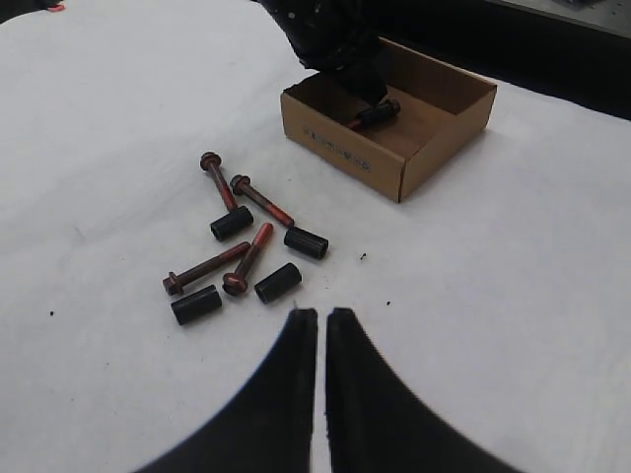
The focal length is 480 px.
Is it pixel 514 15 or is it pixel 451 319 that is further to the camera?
pixel 514 15

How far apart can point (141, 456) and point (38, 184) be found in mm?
290

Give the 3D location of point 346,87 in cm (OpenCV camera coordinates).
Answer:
(2.5, -12.4, 46.8)

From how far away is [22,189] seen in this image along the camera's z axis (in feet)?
1.499

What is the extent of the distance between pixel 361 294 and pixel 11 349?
10.03 inches

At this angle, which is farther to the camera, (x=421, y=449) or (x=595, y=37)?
(x=595, y=37)

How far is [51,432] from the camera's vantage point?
0.305 meters

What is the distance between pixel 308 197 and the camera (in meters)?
0.439

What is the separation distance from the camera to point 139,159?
48.2 cm

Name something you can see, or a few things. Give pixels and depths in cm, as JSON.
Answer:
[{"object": "white cloth", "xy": [513, 295], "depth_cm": 36.7}]

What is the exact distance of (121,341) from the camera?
1.135 ft

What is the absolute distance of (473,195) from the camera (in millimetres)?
440

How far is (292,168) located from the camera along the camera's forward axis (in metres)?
0.466

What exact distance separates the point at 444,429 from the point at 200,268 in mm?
321

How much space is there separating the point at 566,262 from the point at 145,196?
36.7 cm

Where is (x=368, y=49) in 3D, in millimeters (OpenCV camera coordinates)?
(43, -149, 437)

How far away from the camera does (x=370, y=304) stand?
36.3 cm

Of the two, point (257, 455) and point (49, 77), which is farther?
point (49, 77)
